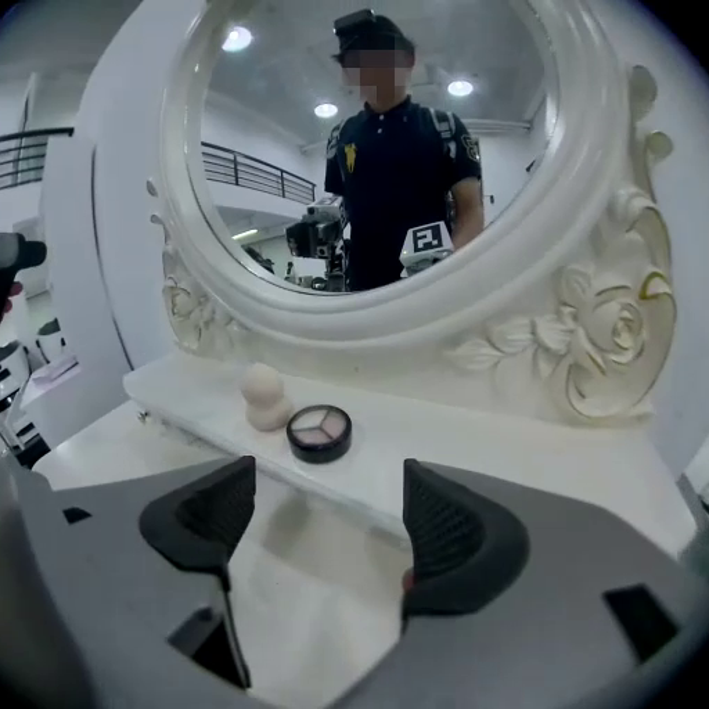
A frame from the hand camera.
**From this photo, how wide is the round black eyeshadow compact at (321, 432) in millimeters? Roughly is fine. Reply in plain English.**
The span of the round black eyeshadow compact at (321, 432) from edge to edge is 47 millimetres.

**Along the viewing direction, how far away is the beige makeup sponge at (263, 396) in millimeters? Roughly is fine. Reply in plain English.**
From where the picture was taken, the beige makeup sponge at (263, 396) is about 165 millimetres away.

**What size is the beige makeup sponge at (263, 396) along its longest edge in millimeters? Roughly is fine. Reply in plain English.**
The length of the beige makeup sponge at (263, 396) is about 60 millimetres.

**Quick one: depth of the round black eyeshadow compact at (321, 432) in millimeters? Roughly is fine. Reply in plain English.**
Along the camera's viewing axis, the round black eyeshadow compact at (321, 432) is 150 millimetres out.

